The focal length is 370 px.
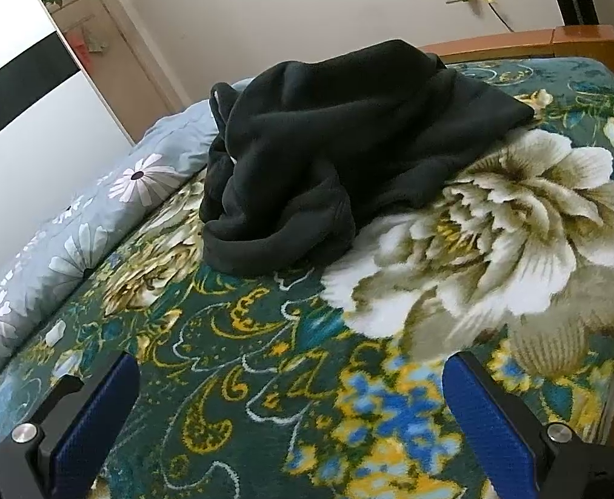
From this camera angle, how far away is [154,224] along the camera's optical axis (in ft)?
1.99

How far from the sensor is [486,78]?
1.383ft

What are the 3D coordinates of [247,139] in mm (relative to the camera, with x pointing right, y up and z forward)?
(-47, 87, 284)

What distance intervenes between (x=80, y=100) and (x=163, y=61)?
1.75 metres

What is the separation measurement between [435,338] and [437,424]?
54mm

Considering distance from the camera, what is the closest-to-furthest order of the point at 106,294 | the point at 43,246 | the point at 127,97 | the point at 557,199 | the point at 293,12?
the point at 557,199 < the point at 106,294 < the point at 43,246 < the point at 293,12 < the point at 127,97

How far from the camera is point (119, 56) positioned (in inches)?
112.34

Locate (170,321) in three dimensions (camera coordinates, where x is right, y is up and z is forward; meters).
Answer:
(-0.133, -0.071, 0.344)

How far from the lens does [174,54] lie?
2.82 m

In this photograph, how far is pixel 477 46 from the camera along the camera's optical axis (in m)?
0.52

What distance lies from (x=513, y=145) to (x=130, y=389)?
343 millimetres

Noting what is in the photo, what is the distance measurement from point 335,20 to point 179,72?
1824mm

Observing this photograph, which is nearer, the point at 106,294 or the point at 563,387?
the point at 563,387

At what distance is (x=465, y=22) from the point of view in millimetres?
1348

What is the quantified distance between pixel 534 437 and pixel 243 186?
0.877 ft

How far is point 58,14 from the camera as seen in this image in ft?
7.68

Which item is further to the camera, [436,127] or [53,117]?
[53,117]

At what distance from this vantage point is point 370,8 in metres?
1.59

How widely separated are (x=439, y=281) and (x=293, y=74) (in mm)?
202

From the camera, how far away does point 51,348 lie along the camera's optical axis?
1.479ft

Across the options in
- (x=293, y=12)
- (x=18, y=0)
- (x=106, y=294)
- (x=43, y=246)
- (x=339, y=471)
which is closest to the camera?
(x=339, y=471)

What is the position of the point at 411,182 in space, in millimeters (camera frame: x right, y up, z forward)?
(85, 54, 292)

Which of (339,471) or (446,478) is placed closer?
(446,478)
